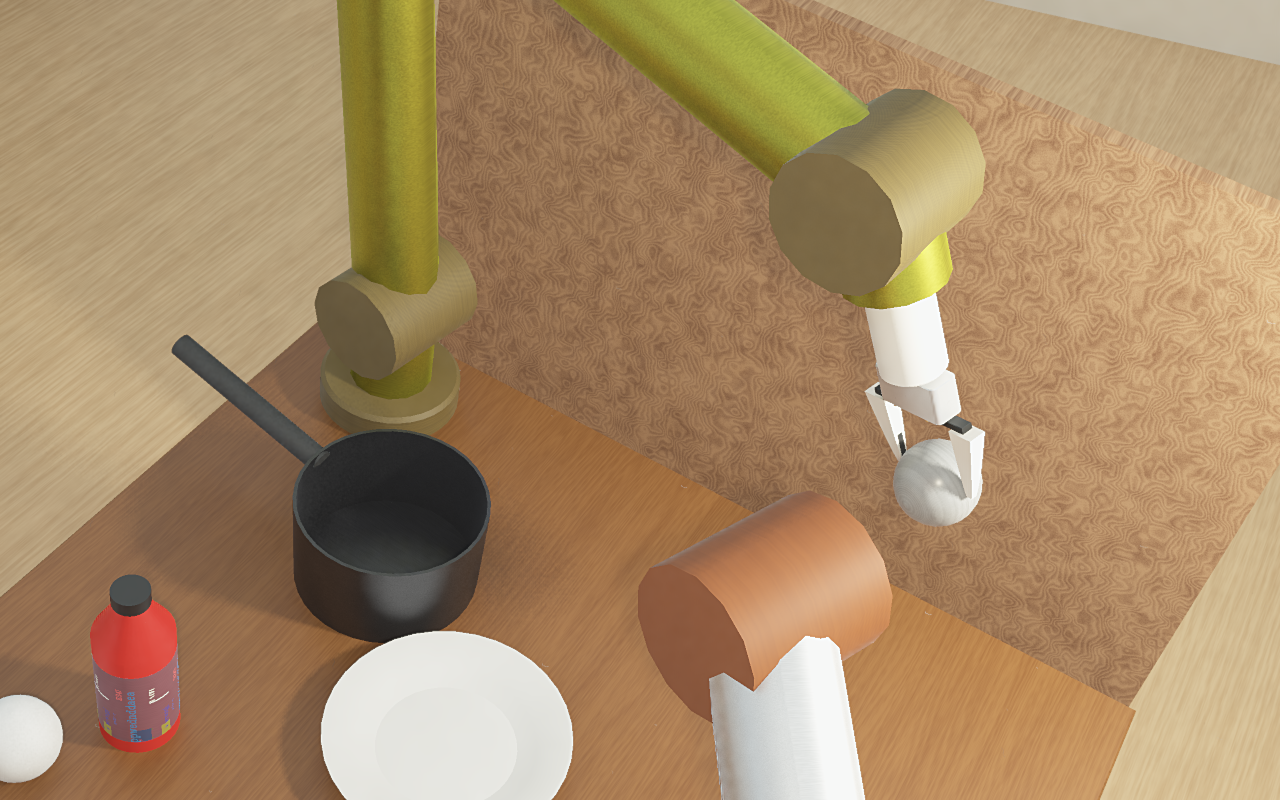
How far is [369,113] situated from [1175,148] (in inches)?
95.68

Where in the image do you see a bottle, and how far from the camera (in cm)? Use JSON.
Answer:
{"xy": [135, 668], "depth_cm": 128.7}

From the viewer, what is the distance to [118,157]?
289.8 centimetres

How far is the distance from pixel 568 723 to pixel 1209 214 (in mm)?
682

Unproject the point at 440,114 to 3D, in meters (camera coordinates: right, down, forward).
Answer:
(-0.209, -0.299, 1.780)

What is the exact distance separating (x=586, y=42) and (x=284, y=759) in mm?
723

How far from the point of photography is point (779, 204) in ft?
3.735

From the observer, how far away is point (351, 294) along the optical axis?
1545mm

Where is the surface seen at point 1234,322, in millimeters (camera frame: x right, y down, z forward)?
(511, -67, 1464)

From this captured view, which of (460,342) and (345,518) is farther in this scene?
(460,342)

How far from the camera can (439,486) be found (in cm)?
156.2

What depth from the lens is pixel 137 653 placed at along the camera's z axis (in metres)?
1.282

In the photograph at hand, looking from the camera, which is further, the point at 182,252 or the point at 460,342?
the point at 182,252

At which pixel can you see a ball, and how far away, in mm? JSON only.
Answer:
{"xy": [932, 484], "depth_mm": 1261}

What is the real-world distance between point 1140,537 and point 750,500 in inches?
17.05

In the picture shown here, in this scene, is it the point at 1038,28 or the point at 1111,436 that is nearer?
the point at 1111,436

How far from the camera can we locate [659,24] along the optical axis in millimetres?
1168

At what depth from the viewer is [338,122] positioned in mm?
3067

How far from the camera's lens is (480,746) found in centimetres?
141.6
